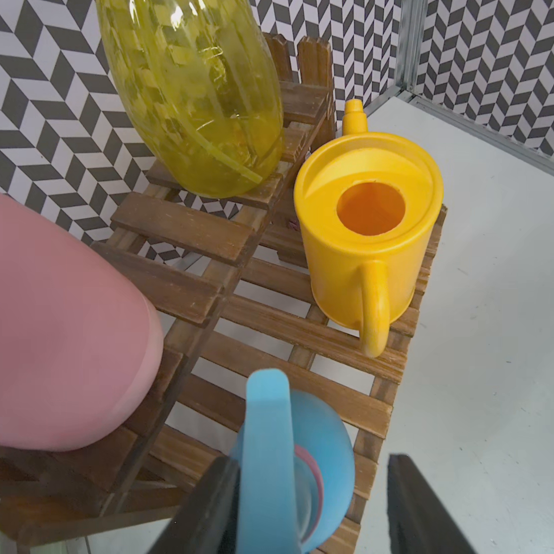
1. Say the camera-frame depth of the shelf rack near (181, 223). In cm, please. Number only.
22.7
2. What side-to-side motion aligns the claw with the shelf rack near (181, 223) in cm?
6.7 left
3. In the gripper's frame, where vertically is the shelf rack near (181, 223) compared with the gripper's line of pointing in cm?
0.9 up
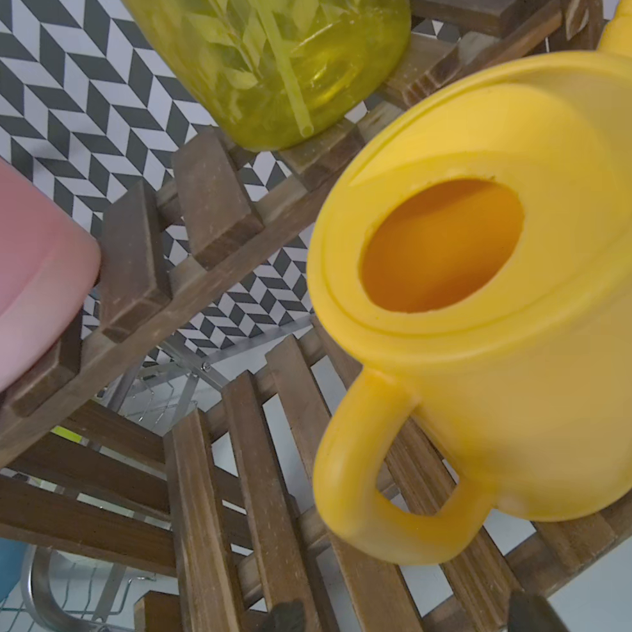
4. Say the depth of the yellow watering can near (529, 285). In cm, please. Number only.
8.7
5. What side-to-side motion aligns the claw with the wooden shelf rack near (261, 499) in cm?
6.7 left
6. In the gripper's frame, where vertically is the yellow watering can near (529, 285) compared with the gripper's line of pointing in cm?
6.2 up
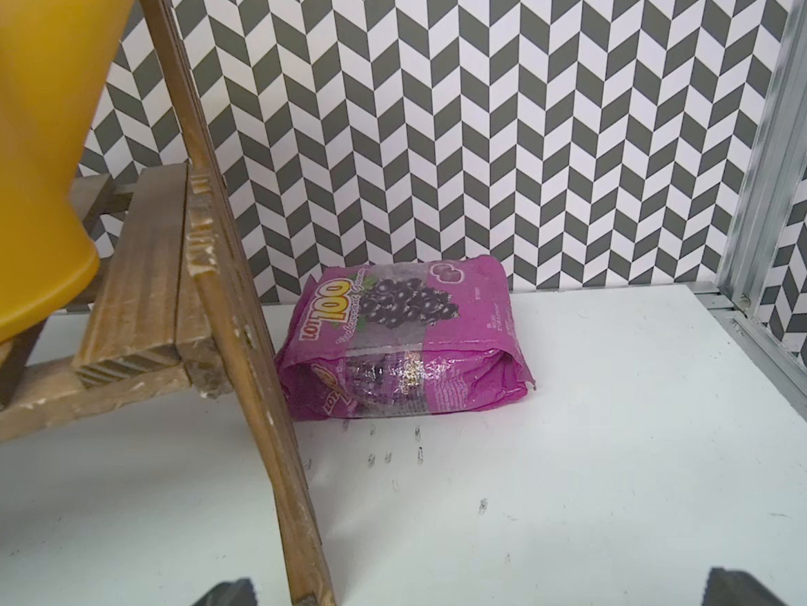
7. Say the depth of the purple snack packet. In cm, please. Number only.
30.9
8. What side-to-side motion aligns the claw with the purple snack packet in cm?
3.6 left
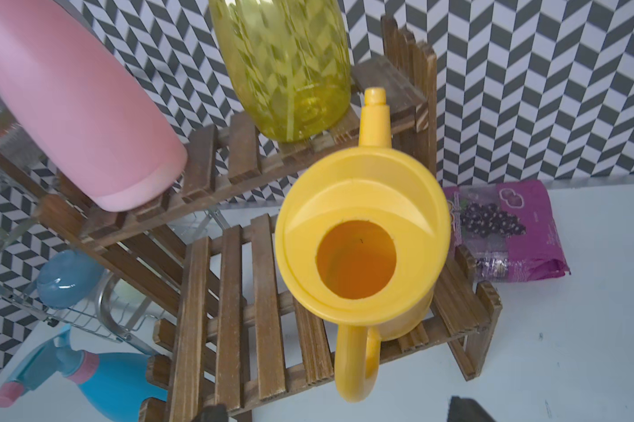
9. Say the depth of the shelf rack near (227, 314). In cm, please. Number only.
30.3
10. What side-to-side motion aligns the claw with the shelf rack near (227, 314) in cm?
9.2 left
